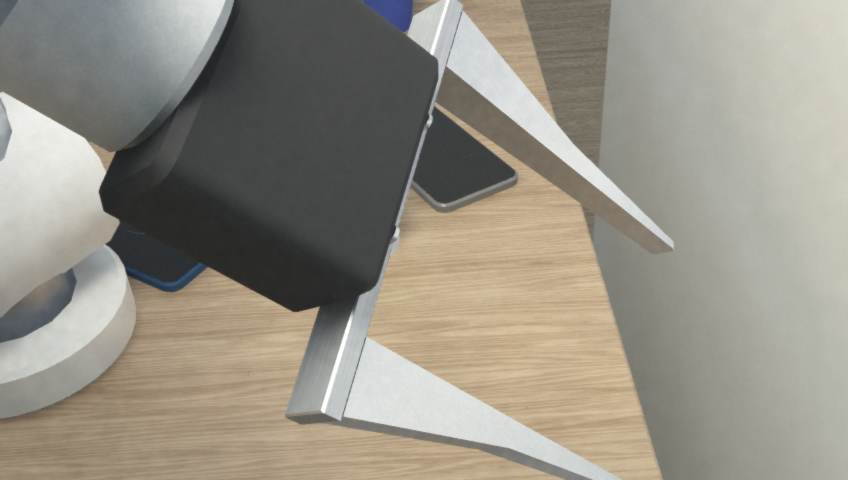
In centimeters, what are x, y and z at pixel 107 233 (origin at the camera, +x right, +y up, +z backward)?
(-19.1, 0.4, -59.4)

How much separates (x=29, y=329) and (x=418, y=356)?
23.0cm

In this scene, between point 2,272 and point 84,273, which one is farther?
point 84,273

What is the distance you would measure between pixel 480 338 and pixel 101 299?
23.3cm

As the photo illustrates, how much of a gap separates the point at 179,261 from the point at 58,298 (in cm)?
9.8

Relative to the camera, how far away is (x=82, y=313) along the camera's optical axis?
0.591 m

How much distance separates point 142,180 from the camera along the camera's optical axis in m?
0.209

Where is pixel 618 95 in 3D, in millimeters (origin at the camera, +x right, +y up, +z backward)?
(227, 168, -1146)

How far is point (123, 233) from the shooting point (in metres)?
0.696

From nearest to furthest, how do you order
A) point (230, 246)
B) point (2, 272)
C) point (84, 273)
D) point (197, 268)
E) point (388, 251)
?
point (230, 246) < point (388, 251) < point (2, 272) < point (84, 273) < point (197, 268)

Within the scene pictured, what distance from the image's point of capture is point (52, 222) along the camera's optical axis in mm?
549

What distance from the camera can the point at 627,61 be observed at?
1089mm

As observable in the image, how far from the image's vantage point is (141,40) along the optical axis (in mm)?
199

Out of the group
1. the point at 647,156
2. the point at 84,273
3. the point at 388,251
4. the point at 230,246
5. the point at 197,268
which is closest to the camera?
the point at 230,246

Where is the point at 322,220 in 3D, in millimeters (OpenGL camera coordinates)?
(-23, 4, -224)

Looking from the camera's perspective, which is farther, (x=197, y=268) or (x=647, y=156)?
(x=647, y=156)

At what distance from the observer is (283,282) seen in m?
0.236

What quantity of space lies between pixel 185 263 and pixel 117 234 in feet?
0.215

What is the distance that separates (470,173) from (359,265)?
0.511 m

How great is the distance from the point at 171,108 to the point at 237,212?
0.085ft

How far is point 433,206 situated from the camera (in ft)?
2.333

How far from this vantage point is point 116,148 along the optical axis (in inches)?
8.57
